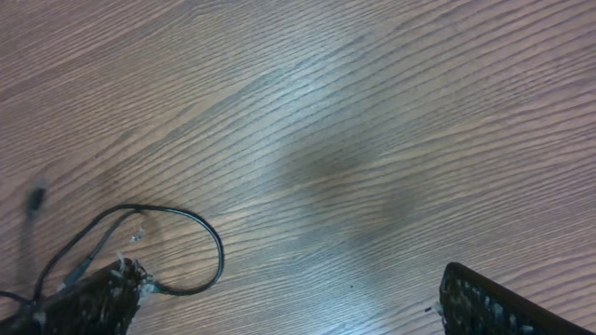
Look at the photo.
(1) Is the spot at <29, 143> less than 7 inches away from where the picture was taken?
(1) Yes
(2) No
Solution: (2)
(2) What's the depth to the spot at <111, 30>?
(1) 12.6 inches
(2) 6.4 inches
Solution: (1)
(3) Distance from camera to the spot at <159, 284>: does it exceed 6 inches?
(1) No
(2) Yes
Solution: (2)
(4) what is distance of the spot at <151, 296> to the camera
(1) 7.5 inches
(2) 4.1 inches
(3) 2.3 inches
(4) 13.6 inches
Solution: (4)
(5) What distance separates the spot at <41, 68> from the camera?
(1) 5.8 inches
(2) 3.9 inches
(3) 8.7 inches
(4) 13.0 inches
Solution: (4)
(6) At what distance from the camera does the spot at <240, 24> appear?
(1) 18.5 inches
(2) 12.2 inches
Solution: (2)
